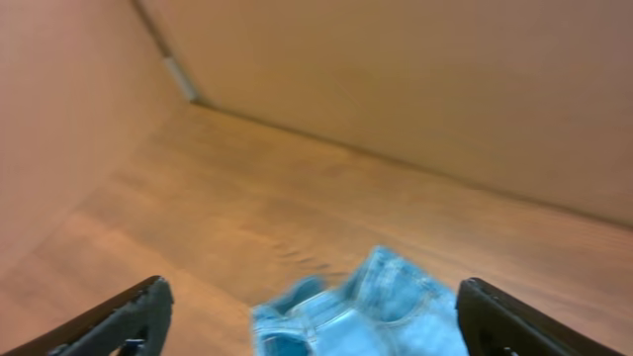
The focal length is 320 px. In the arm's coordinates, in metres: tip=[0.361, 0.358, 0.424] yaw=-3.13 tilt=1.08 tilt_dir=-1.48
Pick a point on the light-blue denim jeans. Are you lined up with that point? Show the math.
Light-blue denim jeans: at (383, 315)
Spot straight below the gripper: below the picture
Error right in the picture ~ 0.042 m
Error up in the picture ~ 0.098 m
Picture right, in the arm's axes = (cos(yaw), sin(yaw)) = (cos(-3.13), sin(-3.13)) = (-1.000, -0.012)
Picture up, in the arm's axes = (-sin(yaw), cos(yaw)) = (0.012, -1.000)
Move = error right * picture right + error up * picture up = 0.042 * (-1.000, -0.012) + 0.098 * (0.012, -1.000) = (-0.041, -0.099) m
Goal = tip + move = (0.361, 0.358) + (-0.041, -0.099) = (0.320, 0.259) m
Length of the move = sqrt((-0.041)**2 + (-0.099)**2) = 0.107 m
Lined up (within 0.02 m)? 0.107 >= 0.02, so no
